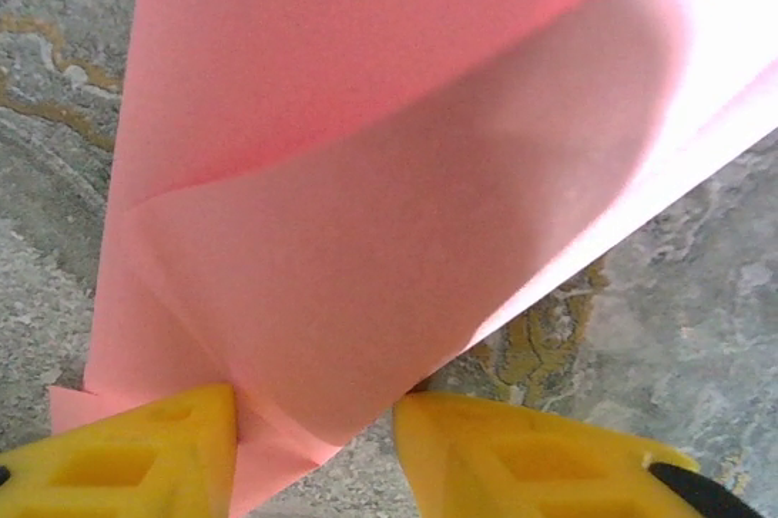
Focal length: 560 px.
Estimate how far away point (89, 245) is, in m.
0.091
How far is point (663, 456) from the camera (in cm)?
6.5
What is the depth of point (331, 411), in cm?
8.8
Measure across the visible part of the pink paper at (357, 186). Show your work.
True size ≈ 7.9 cm
Edges: (111, 186), (693, 186)
Size in pixels = 693 - 111 = 582 px
